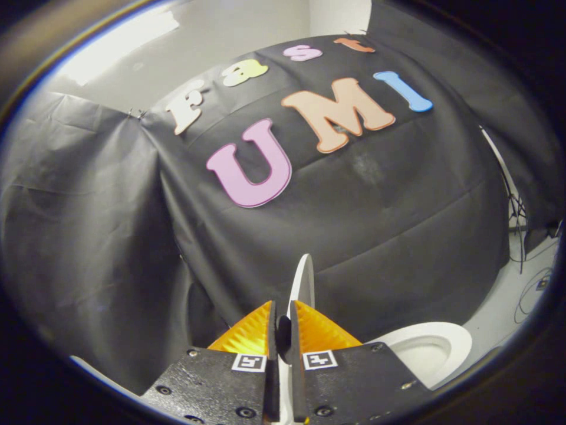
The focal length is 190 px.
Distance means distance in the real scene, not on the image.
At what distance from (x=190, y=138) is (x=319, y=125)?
0.619 m

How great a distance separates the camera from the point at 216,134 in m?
0.728

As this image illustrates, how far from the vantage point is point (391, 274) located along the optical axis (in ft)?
1.565

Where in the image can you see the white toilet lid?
[305,280]

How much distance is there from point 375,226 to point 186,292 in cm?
63.5

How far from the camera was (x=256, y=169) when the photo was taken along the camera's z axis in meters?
0.660

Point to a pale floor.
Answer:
(512, 294)

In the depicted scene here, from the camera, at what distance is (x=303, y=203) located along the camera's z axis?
0.587m

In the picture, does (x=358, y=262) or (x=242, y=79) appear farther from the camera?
(x=242, y=79)

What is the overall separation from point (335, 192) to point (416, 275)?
40.7cm

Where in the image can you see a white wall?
(210, 48)

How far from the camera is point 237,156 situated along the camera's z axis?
692mm

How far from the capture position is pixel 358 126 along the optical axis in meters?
0.536

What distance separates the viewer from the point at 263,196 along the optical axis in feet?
2.107

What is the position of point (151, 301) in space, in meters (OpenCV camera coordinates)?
(-0.379, 0.290, 0.385)

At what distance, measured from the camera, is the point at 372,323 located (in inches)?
18.62

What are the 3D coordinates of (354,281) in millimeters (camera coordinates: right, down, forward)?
(213, 235, 505)

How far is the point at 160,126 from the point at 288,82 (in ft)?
2.737

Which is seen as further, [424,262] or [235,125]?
[235,125]

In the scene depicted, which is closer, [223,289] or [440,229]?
[440,229]
